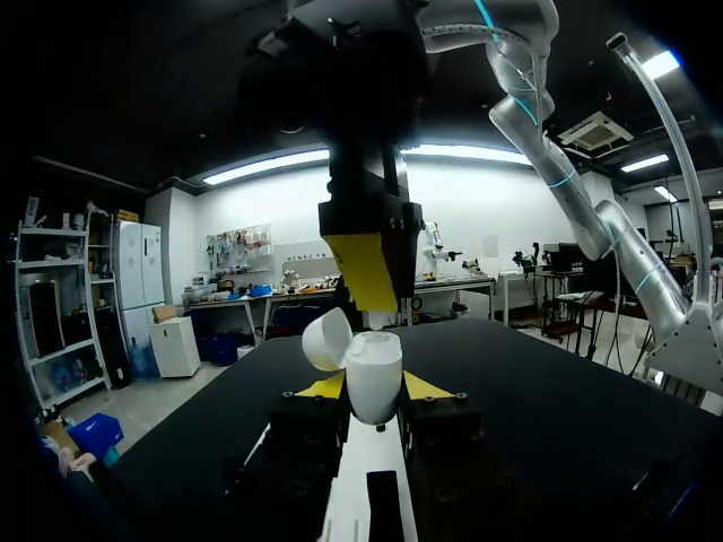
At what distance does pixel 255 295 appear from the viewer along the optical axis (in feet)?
8.560

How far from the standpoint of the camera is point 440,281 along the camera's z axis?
2.330 m

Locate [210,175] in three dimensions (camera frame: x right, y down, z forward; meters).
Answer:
(-2.338, -1.521, 2.465)

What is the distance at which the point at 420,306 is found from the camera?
2945mm

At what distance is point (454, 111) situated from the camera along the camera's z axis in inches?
100.95

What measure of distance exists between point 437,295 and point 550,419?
3011mm

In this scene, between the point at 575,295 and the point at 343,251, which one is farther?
the point at 575,295

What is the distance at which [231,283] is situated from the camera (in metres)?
2.933

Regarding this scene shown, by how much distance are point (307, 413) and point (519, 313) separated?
151.79 inches

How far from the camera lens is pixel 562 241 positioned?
3160 millimetres

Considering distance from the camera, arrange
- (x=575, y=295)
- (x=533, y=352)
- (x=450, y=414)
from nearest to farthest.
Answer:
(x=450, y=414) < (x=533, y=352) < (x=575, y=295)

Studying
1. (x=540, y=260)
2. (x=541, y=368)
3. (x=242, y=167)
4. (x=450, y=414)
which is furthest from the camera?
(x=540, y=260)

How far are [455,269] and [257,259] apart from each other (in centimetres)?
267.8

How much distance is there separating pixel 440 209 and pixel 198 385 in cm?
356.4

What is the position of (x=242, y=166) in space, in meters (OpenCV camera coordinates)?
(-1.764, -1.532, 2.456)

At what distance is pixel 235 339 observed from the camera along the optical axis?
2.420 metres

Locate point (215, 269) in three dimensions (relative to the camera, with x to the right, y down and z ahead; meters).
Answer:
(-2.457, -0.227, 2.988)

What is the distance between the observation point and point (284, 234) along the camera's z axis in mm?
3043

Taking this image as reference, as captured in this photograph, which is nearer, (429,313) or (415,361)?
(415,361)

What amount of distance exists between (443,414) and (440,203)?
3320 millimetres

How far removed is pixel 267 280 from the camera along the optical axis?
9.923 feet

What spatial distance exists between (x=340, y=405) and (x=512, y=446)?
0.210m

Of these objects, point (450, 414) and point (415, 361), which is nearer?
point (450, 414)
